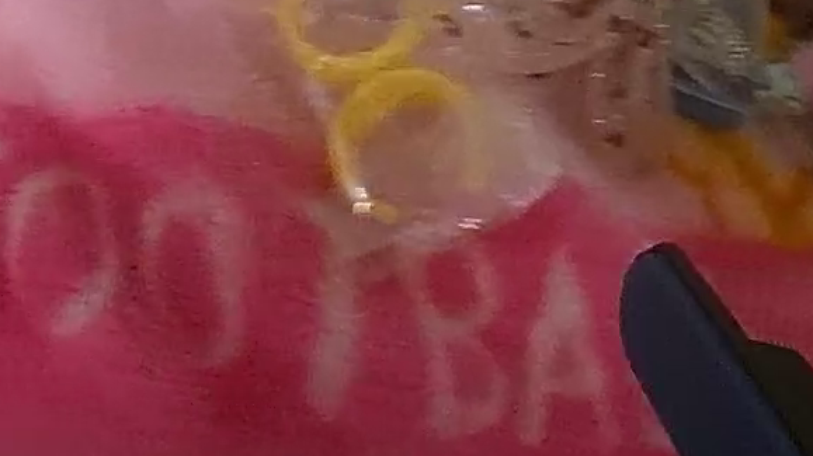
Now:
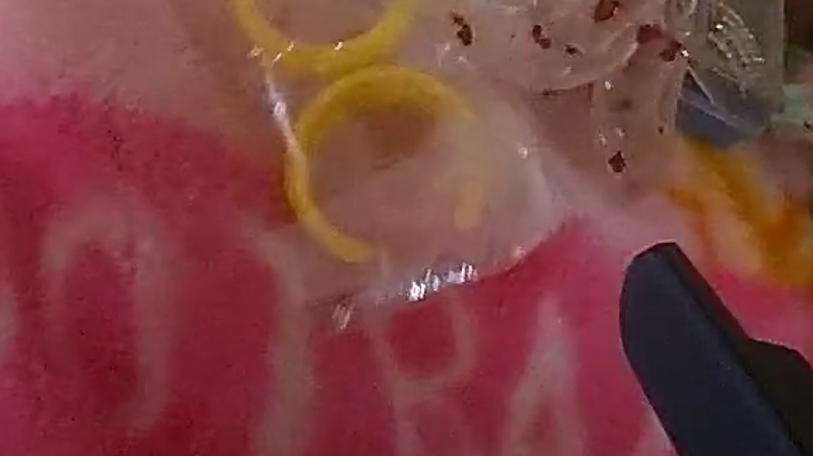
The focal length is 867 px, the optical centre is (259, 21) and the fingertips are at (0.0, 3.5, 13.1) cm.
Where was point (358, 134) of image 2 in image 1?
[384, 122]
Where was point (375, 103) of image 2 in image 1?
[396, 97]
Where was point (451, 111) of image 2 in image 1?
[458, 99]
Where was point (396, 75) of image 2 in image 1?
[411, 74]
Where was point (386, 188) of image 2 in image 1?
[411, 163]
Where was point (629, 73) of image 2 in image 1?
[617, 64]
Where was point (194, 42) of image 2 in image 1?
[254, 65]
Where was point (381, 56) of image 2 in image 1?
[398, 60]
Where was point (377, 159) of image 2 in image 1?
[401, 141]
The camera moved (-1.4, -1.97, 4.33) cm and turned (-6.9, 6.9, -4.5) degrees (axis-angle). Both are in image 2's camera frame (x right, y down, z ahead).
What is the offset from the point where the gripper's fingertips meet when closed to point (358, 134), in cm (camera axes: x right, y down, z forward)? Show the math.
Same point in image 1: (384, 122)
Lens distortion: small
Corrected for the turn = (384, 122) rotated by (6.9, -6.9, 4.5) degrees = (274, 22)
Parallax in y = 22 - 134 = -112 px
Pixels from centre = 22 - 21 = 1 px
Depth = (focal length * move down - pixels from centre * move ahead) / parallax = (867 * (-1.97) - 1 * 4.33) / (-112) = (-1707.99 - 4.33) / (-112) = -1712.32 / (-112) = 15.3 cm
Right of the camera = (x - centre x) * depth / focal length = (358 - 259) * 15.3 / 867 = 1.7 cm
Down from the camera = (y - centre y) * depth / focal length = (134 - 21) * 15.3 / 867 = 2.0 cm
Offset = (right, down, depth) - fingertips = (1.7, 2.0, 15.3) - (0.0, 3.5, 13.1) = (1.7, -1.5, 2.2) cm
Is that point where the fingertips would close? no
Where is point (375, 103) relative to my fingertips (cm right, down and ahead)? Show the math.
Same point in image 1: (396, 97)
Lens distortion: small
Corrected for the turn = (396, 97) rotated by (6.9, -6.9, 4.5) degrees = (288, -2)
Parallax in y = -2 - 103 = -105 px
Pixels from centre = -2 - 21 = -23 px
Depth = (focal length * move down - pixels from centre * move ahead) / parallax = (867 * (-1.97) - (-23) * 4.33) / (-105) = (-1707.99 - (-99.59)) / (-105) = -1608.4 / (-105) = 15.3 cm
Right of the camera = (x - centre x) * depth / focal length = (375 - 259) * 15.3 / 867 = 2.0 cm
Down from the camera = (y - centre y) * depth / focal length = (103 - 21) * 15.3 / 867 = 1.4 cm
Offset = (right, down, depth) - fingertips = (2.0, 1.4, 15.3) - (0.0, 3.5, 13.1) = (2.0, -2.1, 2.2) cm
Is that point where the fingertips would close? no
